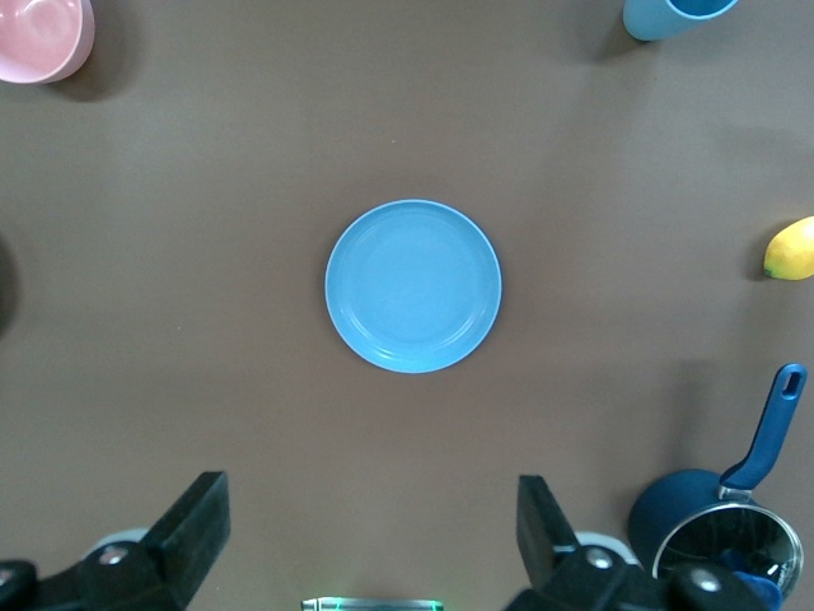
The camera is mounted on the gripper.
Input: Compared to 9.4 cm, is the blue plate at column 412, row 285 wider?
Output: Yes.
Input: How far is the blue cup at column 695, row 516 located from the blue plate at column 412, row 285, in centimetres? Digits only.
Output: 40.9
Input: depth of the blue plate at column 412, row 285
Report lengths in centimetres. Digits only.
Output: 57.2
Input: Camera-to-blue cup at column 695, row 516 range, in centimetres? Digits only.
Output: 54.5
